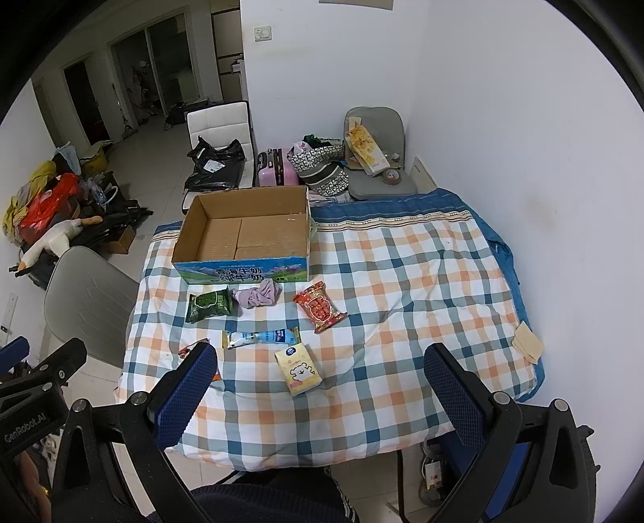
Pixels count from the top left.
Q: Is pixel 125,187 more than 1000 mm from where the picture was taken? Write 1 for yes and 0 for no.
A: 1
Q: What's the depth of pixel 430,188 in this frame in millimeters?
A: I'd estimate 1178 mm.
Q: I'm trying to tell which is farther from the camera, pixel 333,153 or pixel 225,415.
A: Pixel 333,153, by depth.
Q: Tell me the distance between the camera and pixel 259,196. Use millimeters.
A: It's 671 mm away.
Q: What's the camera depth reading for pixel 317,209 in millimeters?
A: Roughly 760 mm.
